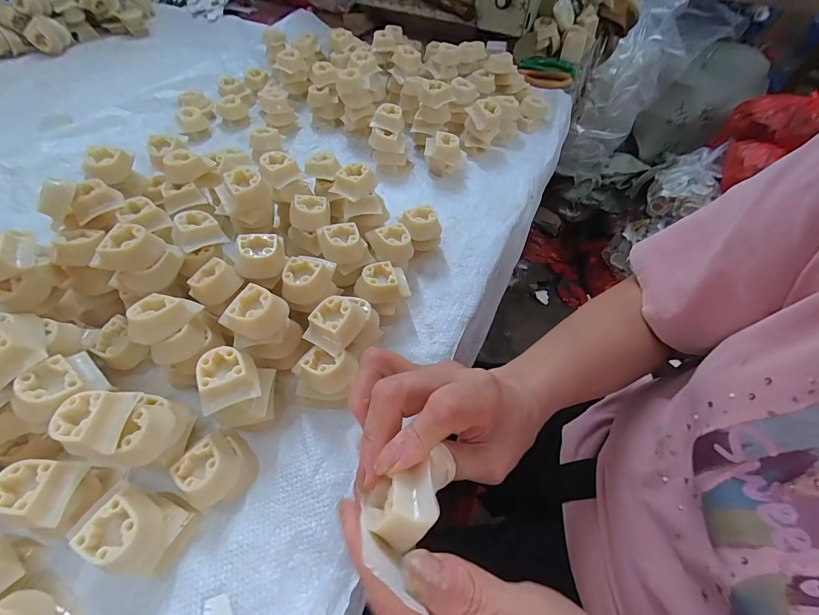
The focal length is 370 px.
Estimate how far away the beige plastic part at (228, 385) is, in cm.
25.7
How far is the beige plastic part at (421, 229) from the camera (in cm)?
39.0
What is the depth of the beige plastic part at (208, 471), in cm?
25.8
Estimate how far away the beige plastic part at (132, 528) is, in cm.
22.9
